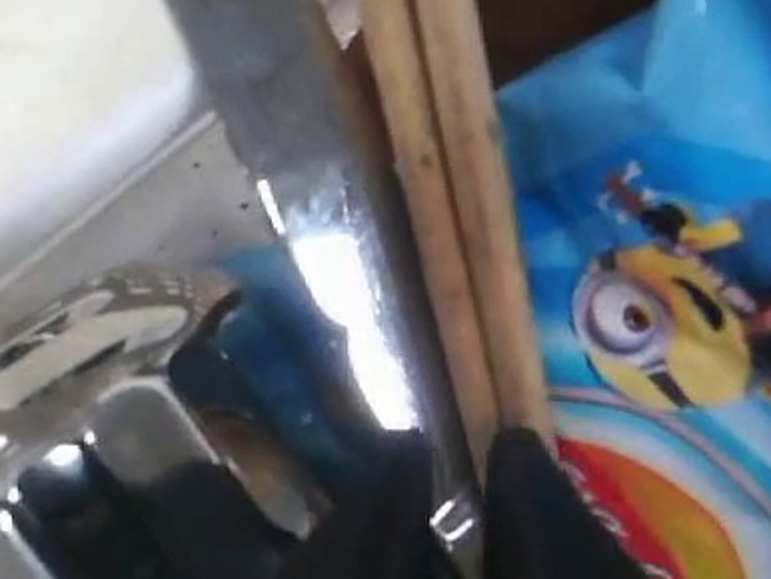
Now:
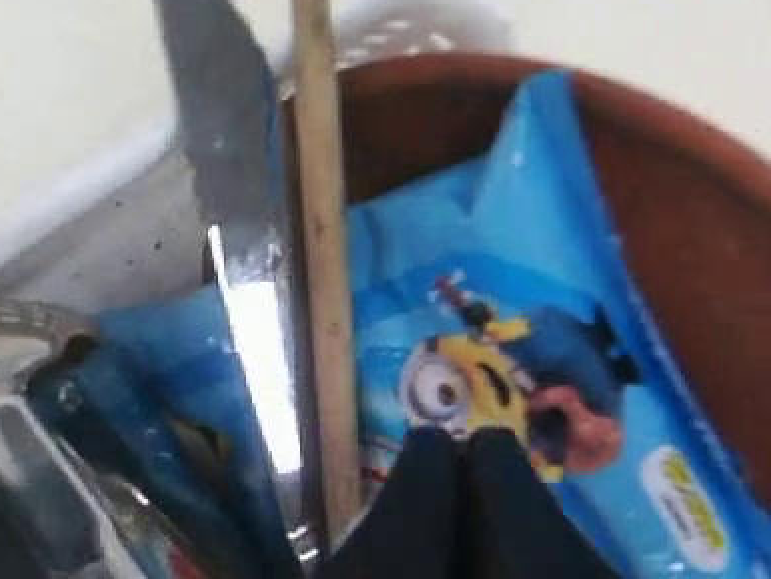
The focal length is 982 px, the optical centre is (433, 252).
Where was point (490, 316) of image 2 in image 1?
[683, 219]
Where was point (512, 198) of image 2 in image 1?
[698, 57]
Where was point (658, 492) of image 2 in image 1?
out of view
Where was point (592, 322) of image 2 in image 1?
out of view
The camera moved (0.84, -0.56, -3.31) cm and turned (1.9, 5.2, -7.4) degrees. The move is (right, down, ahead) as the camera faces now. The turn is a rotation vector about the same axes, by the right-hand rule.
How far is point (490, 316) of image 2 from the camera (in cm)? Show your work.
Same point in image 1: (683, 219)
Lens distortion: small
Without the rotation = (683, 219) rotated by (-1.9, -5.2, 7.4) degrees = (590, 278)
Shift in x = 590 − 490 = 100 px
Pixels from centre = 590 − 433 = 157 px
Depth = (focal length × move right − pixels from centre × move ahead) ÷ shift = (982 × 0.84 − 157 × (-3.31)) ÷ 100 = (824.88 − (-519.67)) ÷ 100 = 1344.55 ÷ 100 = 13.4 cm
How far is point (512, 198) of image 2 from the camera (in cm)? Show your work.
Same point in image 1: (698, 57)
Lens distortion: small
Without the rotation = (698, 57) rotated by (-1.9, -5.2, 7.4) degrees = (624, 123)
Shift in x = 624 − 512 = 112 px
Pixels from centre = 624 − 433 = 191 px
Depth = (focal length × move right − pixels from centre × move ahead) ÷ shift = (982 × 0.84 − 191 × (-3.31)) ÷ 112 = (824.88 − (-632.21)) ÷ 112 = 1457.09 ÷ 112 = 13.0 cm
